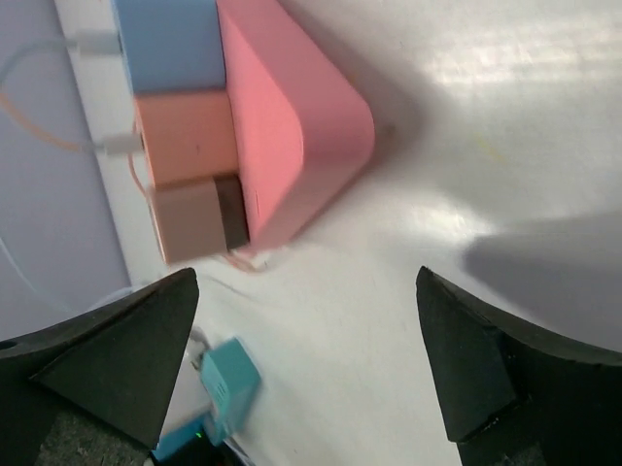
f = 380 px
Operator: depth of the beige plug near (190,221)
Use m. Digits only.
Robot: 0.190
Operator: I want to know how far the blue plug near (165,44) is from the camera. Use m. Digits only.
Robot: 0.166
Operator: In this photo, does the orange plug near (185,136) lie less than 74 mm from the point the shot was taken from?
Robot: no
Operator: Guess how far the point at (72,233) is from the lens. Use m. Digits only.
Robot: 0.642
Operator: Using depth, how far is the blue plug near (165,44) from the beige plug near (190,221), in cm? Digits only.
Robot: 8.1
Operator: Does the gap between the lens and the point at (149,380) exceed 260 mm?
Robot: no
